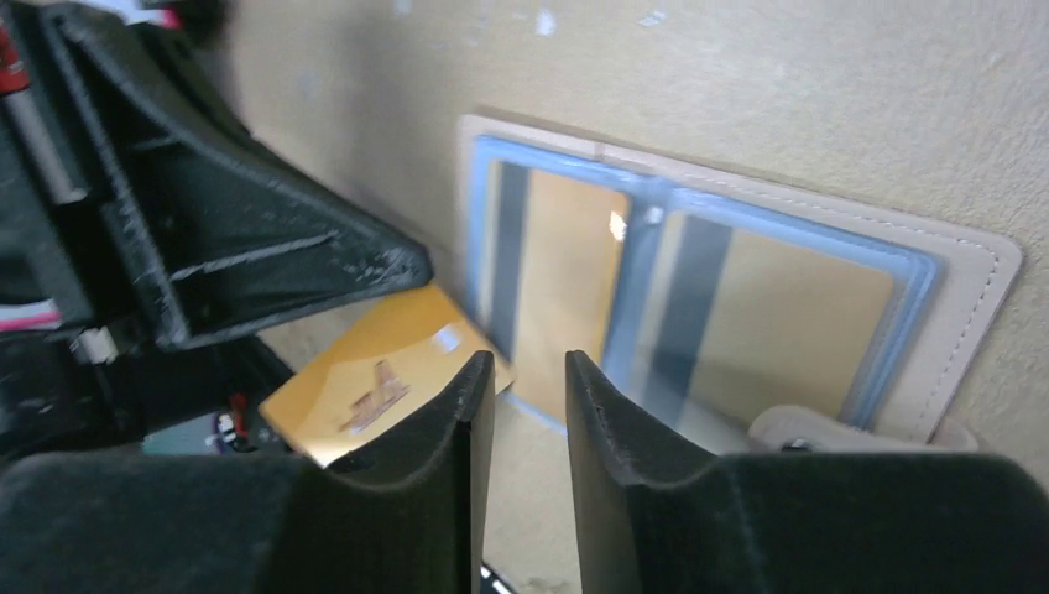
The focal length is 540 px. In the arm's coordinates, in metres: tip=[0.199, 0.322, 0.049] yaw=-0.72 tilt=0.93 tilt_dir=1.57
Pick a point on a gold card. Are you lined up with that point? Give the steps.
Gold card: at (395, 359)
Going straight down, the gripper lands at: (602, 332)
Gap right in the picture ≈ -0.068 m
Gap up in the picture ≈ -0.016 m
Picture right, in the arm's axes = (cos(yaw), sin(yaw)) = (cos(-0.72), sin(-0.72)) = (0.752, -0.659)
Picture up, in the arm's axes = (-sin(yaw), cos(yaw)) = (0.659, 0.752)
Move = gap right · picture right + gap up · picture up = -0.068 · (0.752, -0.659) + (-0.016) · (0.659, 0.752) = (-0.062, 0.033) m
New position = tip + move = (0.199, 0.322) + (-0.062, 0.033) = (0.137, 0.355) m
Length of the move = √((-0.062)² + 0.033²) = 0.070 m
Lined up (within 0.02 m)? 0.070 ≥ 0.02, so no
